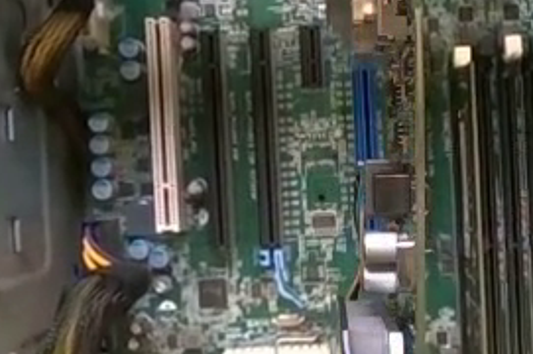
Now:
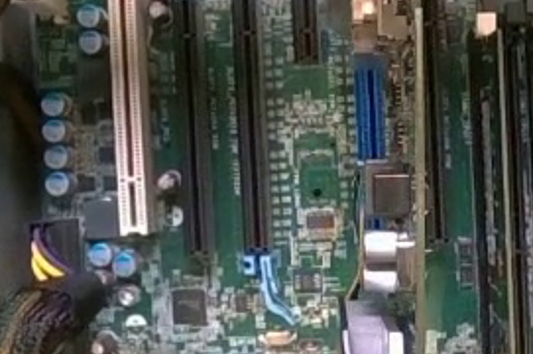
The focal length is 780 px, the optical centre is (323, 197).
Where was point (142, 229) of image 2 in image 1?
[175, 227]
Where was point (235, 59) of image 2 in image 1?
[252, 85]
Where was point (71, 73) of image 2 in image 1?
[114, 96]
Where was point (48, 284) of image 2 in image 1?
[102, 271]
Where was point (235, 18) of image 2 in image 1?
[252, 50]
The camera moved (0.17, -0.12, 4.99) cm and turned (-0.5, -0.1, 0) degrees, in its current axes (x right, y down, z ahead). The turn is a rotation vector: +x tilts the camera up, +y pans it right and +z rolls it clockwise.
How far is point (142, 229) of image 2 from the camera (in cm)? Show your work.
In image 1: (175, 227)
Lens distortion: small
Corrected for the turn = (175, 227) rotated by (0.5, 0.1, 0) degrees = (176, 220)
Parallax in x = 176 − 142 = 34 px
Pixels from centre = 176 − 323 = -147 px
Depth = (focal length × move right − pixels from centre × move ahead) ÷ parallax = (780 × 0.17 − (-147) × 4.99) ÷ 34 = (132.6 − (-733.53)) ÷ 34 = 866.13 ÷ 34 = 25.5 cm
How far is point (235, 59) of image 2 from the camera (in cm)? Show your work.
In image 1: (252, 85)
Lens distortion: small
Corrected for the turn = (252, 85) rotated by (0.5, 0.1, 0) degrees = (253, 78)
Parallax in y = 78 − 59 = 19 px
Pixels from centre = 78 − 197 = -119 px
Depth = (focal length × move down − pixels from centre × move ahead) ÷ parallax = (780 × (-0.12) − (-119) × 4.99) ÷ 19 = (-93.6 − (-593.81)) ÷ 19 = 500.21 ÷ 19 = 26.3 cm
